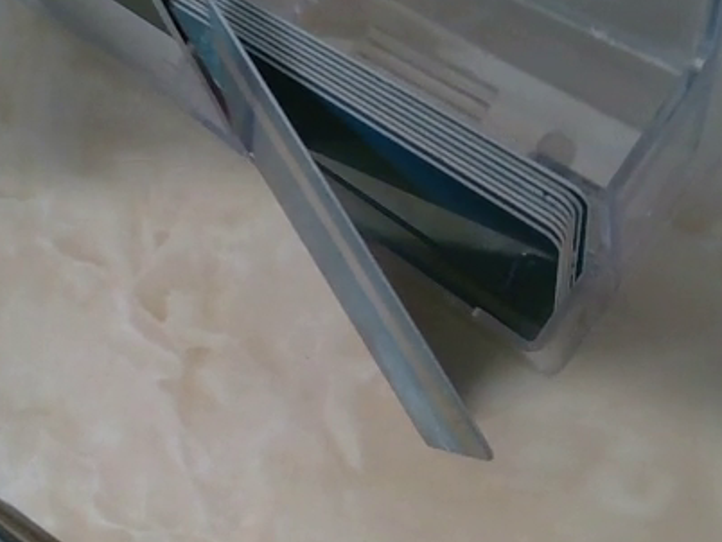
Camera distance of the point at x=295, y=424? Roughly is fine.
About 17 cm from the camera.
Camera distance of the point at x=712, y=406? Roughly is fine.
About 13 cm from the camera.
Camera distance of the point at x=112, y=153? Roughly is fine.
About 21 cm from the camera.
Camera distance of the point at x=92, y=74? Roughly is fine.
About 21 cm from the camera.
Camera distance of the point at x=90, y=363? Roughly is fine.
About 20 cm from the camera.
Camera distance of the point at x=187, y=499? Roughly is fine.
About 18 cm from the camera.
